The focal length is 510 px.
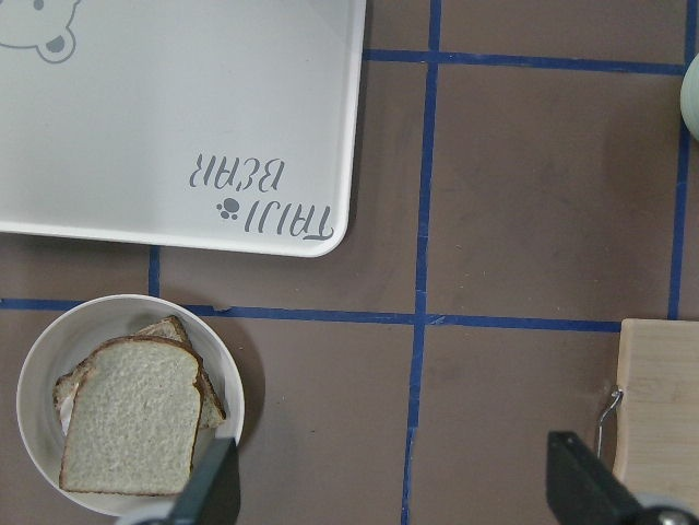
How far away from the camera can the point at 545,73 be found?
45.9 centimetres

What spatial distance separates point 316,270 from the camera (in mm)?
466

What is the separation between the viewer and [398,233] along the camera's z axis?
46.5 cm

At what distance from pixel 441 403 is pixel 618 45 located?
364 mm

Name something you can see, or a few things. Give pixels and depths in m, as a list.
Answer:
- bread (131,415): 0.430 m

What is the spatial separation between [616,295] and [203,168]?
0.40 m

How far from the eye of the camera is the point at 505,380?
47.2 cm

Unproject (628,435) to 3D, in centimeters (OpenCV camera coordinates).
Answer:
(25.3, 15.8, 46.2)

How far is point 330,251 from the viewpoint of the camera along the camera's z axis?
454 millimetres

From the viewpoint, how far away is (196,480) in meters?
0.12

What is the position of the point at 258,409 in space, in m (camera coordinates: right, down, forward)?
(-0.087, 0.137, 0.473)

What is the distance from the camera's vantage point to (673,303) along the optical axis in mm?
471

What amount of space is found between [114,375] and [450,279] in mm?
304

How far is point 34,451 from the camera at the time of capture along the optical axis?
449mm

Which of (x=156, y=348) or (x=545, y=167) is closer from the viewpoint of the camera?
(x=156, y=348)

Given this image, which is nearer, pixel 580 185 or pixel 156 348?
pixel 156 348

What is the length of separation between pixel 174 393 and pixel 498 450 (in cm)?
29.9
